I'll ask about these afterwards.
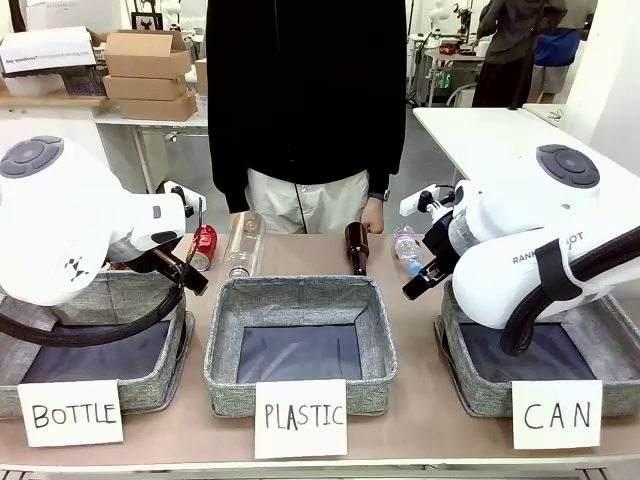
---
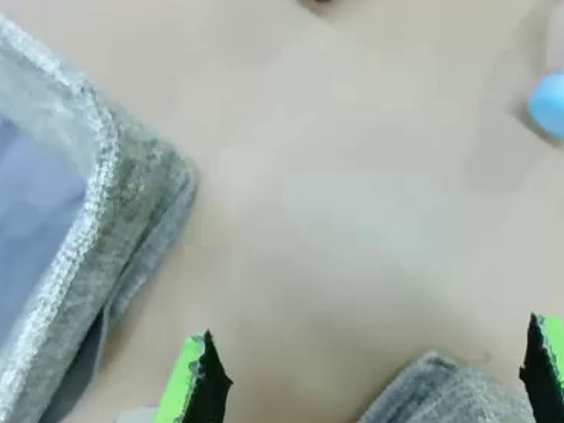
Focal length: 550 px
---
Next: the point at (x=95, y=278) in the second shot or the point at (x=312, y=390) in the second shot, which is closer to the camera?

The point at (x=95, y=278) in the second shot.

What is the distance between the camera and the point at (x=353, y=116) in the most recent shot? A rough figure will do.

10 inches.

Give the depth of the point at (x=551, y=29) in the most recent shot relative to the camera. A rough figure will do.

10 inches.

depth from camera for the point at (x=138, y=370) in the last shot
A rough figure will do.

10 inches.

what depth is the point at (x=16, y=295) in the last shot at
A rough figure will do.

10 inches.

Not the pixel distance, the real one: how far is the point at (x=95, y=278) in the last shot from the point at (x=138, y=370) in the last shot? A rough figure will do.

3 inches.

